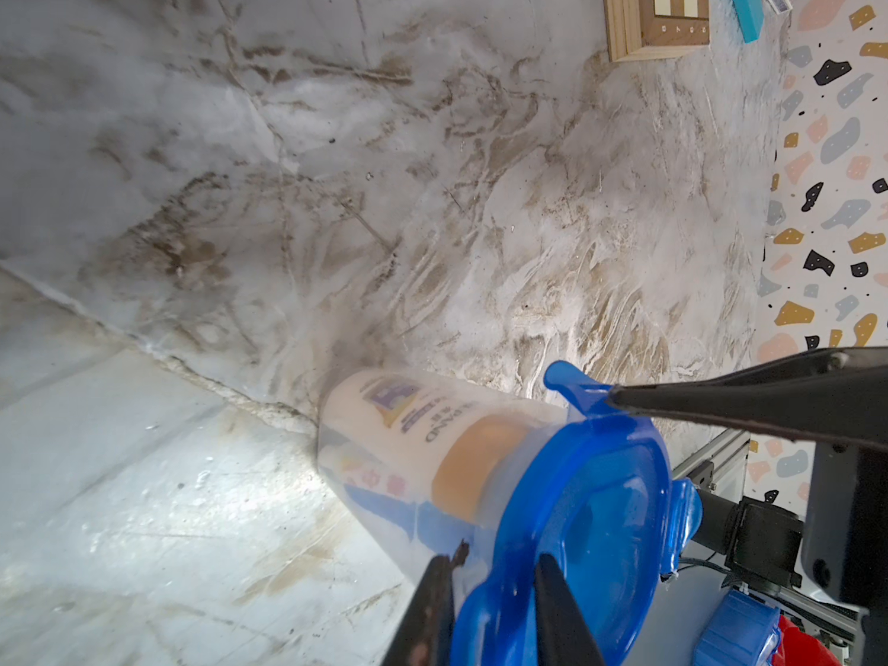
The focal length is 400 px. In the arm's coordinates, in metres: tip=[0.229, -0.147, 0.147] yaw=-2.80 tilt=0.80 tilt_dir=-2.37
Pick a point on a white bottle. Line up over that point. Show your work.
White bottle: at (404, 435)
Spot straight below the gripper: (499, 575)
Gap right in the image ≈ 0.011 m (as if seen from straight overhead; perspective puts the point's pixel left of the landing spot)
Gap up in the image ≈ 0.012 m
Image right, in the arm's axes = (cos(yaw), sin(yaw)) = (cos(-2.80), sin(-2.80)) = (-0.942, -0.335)
Image up, in the arm's axes = (-sin(yaw), cos(yaw)) = (0.335, -0.942)
Move = gap right * image right + gap up * image up = 0.011 * (-0.942, -0.335) + 0.012 * (0.335, -0.942) = (-0.006, -0.015) m
Goal = tip + move = (0.229, -0.147) + (-0.006, -0.015) = (0.223, -0.162) m
Length of the move = sqrt((-0.006)^2 + (-0.015)^2) = 0.016 m
Already lined up (within 0.02 m)? 0.016 < 0.02, so yes
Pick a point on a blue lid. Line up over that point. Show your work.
Blue lid: at (601, 515)
Spot straight below the gripper: (499, 575)
Gap right in the image ≈ 0.041 m
Gap up in the image ≈ -0.002 m
Image right, in the arm's axes = (cos(yaw), sin(yaw)) = (cos(-2.80), sin(-2.80)) = (-0.942, -0.335)
Image up, in the arm's axes = (-sin(yaw), cos(yaw)) = (0.335, -0.942)
Move = gap right * image right + gap up * image up = 0.041 * (-0.942, -0.335) + (-0.002) * (0.335, -0.942) = (-0.039, -0.012) m
Goal = tip + move = (0.229, -0.147) + (-0.039, -0.012) = (0.190, -0.159) m
Length of the move = sqrt((-0.039)^2 + (-0.012)^2) = 0.041 m
Already lined up (within 0.02 m)? 0.041 >= 0.02, so no
